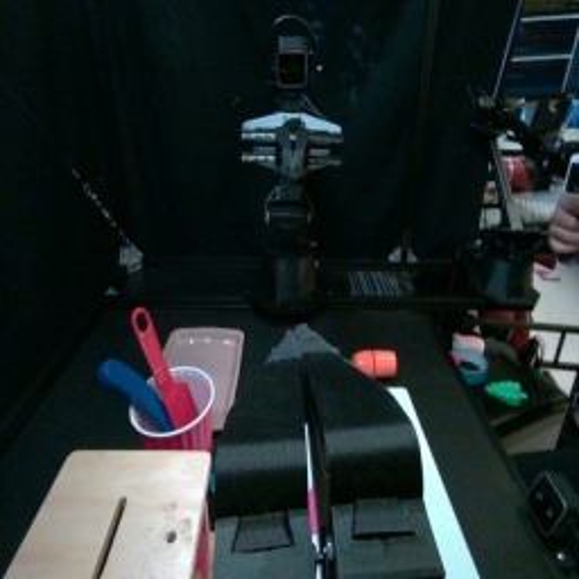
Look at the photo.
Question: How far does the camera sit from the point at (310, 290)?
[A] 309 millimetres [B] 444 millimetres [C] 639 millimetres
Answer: C

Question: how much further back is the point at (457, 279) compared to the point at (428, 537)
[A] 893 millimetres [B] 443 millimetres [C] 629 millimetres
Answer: C

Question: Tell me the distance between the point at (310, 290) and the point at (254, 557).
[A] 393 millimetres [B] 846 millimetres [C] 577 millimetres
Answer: C

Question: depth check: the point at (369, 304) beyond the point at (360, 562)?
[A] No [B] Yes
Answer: B

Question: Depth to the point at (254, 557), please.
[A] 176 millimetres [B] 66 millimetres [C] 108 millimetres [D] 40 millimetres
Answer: B

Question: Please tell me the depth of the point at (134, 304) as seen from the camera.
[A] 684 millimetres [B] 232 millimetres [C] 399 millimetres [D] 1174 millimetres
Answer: A

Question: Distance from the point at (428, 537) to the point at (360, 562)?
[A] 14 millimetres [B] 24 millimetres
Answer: A

